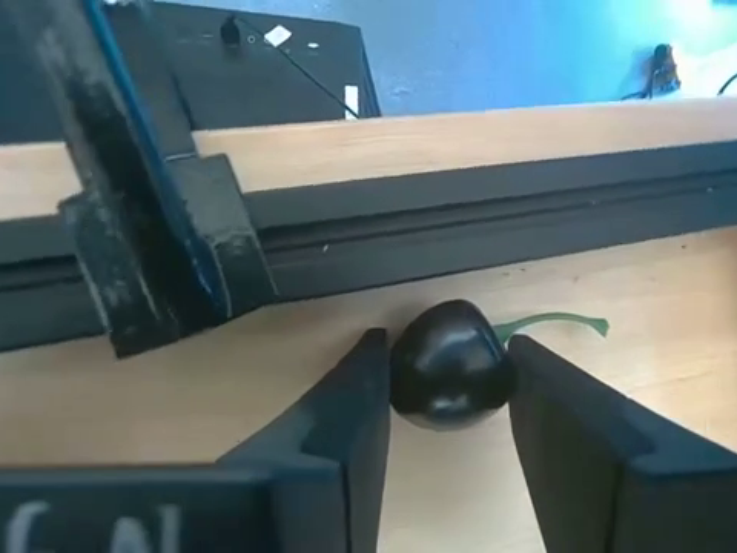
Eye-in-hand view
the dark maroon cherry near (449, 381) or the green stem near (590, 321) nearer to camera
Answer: That would be the dark maroon cherry.
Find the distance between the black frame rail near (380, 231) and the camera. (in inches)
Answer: It's roughly 3.7 in from the lens.
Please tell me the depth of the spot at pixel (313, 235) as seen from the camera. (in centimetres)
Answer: Looks like 9.1 cm.
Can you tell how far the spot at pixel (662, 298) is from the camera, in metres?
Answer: Approximately 0.123 m.
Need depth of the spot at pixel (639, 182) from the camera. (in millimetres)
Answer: I'd say 102 mm.
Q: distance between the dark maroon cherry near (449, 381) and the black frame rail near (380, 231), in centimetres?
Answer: Roughly 3.1 cm.
